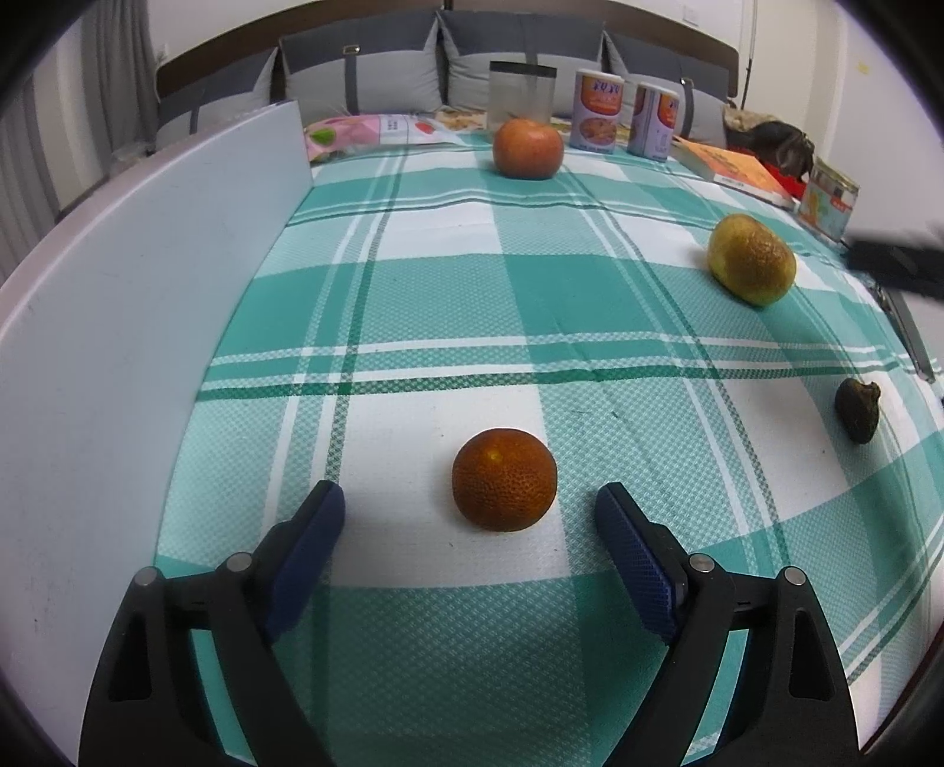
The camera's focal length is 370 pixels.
> I want to know how far the small round orange fruit at (502, 472) is from the red apple at (525, 150). I need it in m. Just the number.
0.295
> Can I get the width of the small round orange fruit at (502, 472), in m? Just the number.
0.030
> the red apple at (525, 150) or the small round orange fruit at (502, 472) nearer to camera
small round orange fruit
